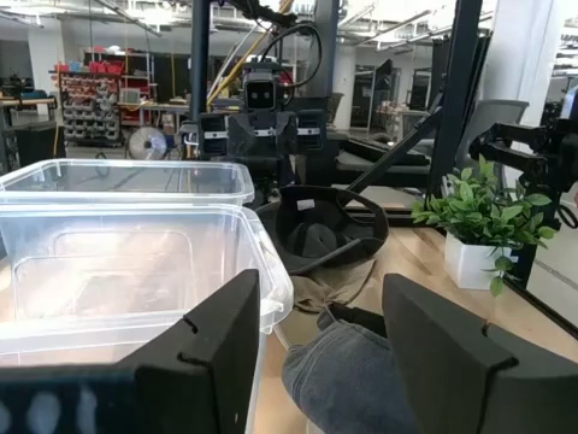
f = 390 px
Input: How far off is the surface at (323, 282) from whoever took this picture? Round it.
Output: 18 inches
Input: Depth of the surface at (399, 297) from the viewer? Round it.
Output: 4 inches
Input: What's the depth to the surface at (218, 119)? Round it.
Output: 21 inches
Input: Work out how far the surface at (169, 332) is from the camera's viewpoint. Round it.
Output: 3 inches
Input: is the surface at (401, 295) closer than 2.2 inches to the camera
(Y/N)
Output: N
Input: How far away from the viewer does the surface at (251, 320) sit? Round it.
Output: 3 inches
Input: The surface at (223, 320) is how far from the camera? Round it.
Output: 3 inches
Input: Please give distance of the surface at (401, 295) from the surface at (169, 332). Round it.
Output: 2 inches
